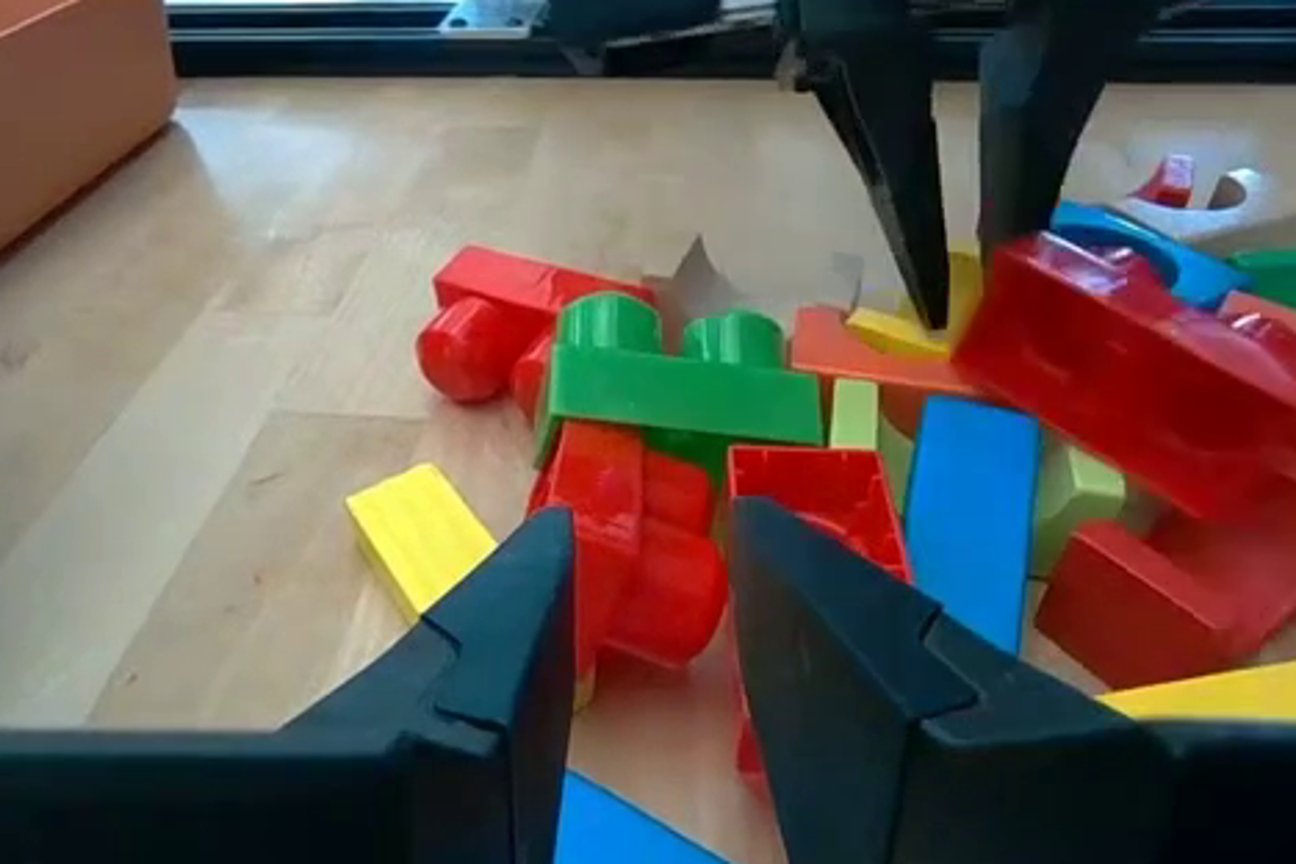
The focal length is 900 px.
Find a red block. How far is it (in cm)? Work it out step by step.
Position in the image: (1170, 386)
Opposite edges: (1102, 457), (1170, 296)
Apparent size = sqrt((1170 - 1102)^2 + (457 - 296)^2) = 175 px
Actual size: about 3.5 cm
Depth = focal length * actual size / apparent size = 900 * 3.5 / 175 = 18.0 cm
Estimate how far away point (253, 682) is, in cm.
19.1
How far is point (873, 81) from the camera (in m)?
0.197
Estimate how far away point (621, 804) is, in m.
0.151
